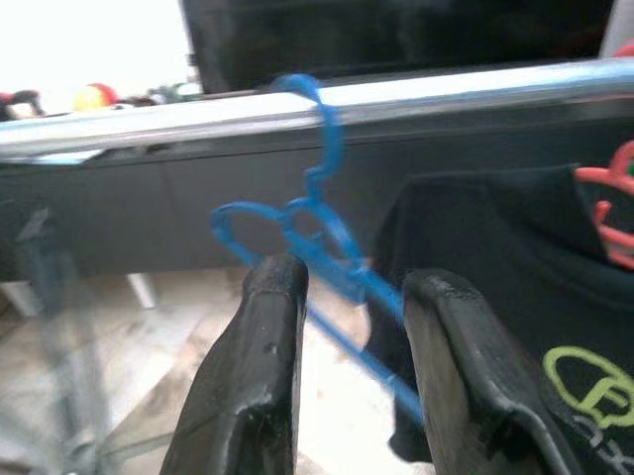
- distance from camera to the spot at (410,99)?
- Somewhere near 8.6 inches.
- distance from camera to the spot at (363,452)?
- Somewhere near 33.8 inches.
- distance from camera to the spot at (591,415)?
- Somewhere near 11.9 inches.
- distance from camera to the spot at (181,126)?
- Somewhere near 9.2 inches.
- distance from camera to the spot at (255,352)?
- Somewhere near 2.4 inches.
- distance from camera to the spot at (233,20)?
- Somewhere near 37.7 inches.
